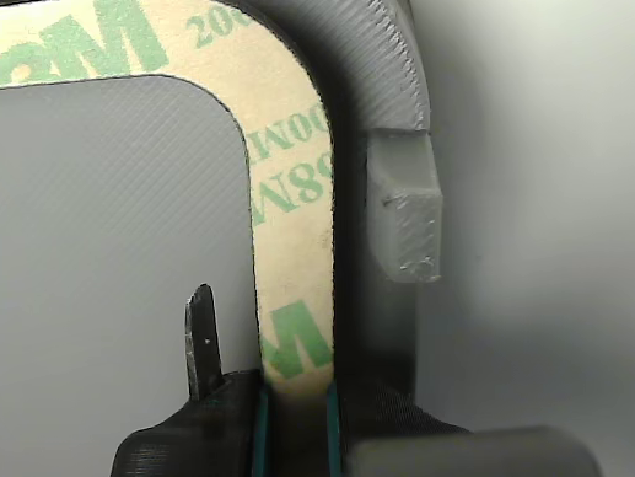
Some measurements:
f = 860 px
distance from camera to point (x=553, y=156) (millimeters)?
Roughly 173 millimetres
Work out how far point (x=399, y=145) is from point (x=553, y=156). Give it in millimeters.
Roughly 71 millimetres
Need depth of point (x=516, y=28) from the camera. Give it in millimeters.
Roughly 160 millimetres
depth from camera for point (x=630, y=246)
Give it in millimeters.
Roughly 182 millimetres
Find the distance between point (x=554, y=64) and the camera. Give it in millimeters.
Roughly 163 millimetres
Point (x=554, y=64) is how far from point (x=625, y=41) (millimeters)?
Roughly 16 millimetres
